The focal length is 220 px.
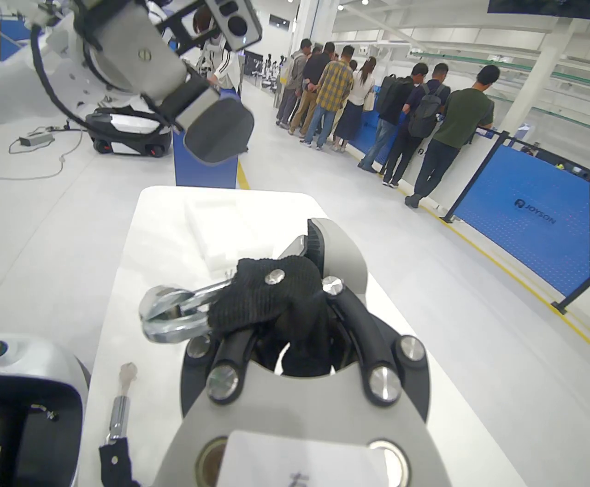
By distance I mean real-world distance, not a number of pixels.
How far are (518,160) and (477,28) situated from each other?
9.210ft

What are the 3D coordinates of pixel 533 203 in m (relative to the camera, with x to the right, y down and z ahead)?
(2.234, -0.285, 2.104)

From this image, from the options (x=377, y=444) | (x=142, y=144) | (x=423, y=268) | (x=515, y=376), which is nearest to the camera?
(x=377, y=444)

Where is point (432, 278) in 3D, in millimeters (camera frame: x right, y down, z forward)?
(1038, 374, 1819)

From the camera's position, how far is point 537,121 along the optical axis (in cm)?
268.4

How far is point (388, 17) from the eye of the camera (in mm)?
4384

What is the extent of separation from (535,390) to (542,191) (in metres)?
1.826

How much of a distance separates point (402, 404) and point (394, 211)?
2870mm

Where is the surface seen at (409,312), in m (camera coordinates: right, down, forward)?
(0.677, 0.525, 1.446)

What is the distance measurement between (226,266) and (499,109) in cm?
402.5

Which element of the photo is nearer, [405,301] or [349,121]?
[405,301]

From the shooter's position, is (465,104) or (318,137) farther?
(318,137)

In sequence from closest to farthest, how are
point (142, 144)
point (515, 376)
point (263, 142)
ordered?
point (515, 376) < point (142, 144) < point (263, 142)

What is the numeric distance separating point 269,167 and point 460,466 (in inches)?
113.19

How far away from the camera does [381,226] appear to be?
2.321 meters

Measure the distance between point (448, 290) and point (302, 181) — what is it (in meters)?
1.910

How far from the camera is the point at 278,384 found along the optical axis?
54 mm

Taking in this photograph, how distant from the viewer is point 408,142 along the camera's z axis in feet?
9.861

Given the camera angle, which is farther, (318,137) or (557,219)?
(318,137)

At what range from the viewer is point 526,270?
2.266 metres

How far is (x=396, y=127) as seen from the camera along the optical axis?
3170mm

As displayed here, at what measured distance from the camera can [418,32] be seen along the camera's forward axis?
406.3 cm

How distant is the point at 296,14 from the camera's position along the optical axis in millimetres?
4568
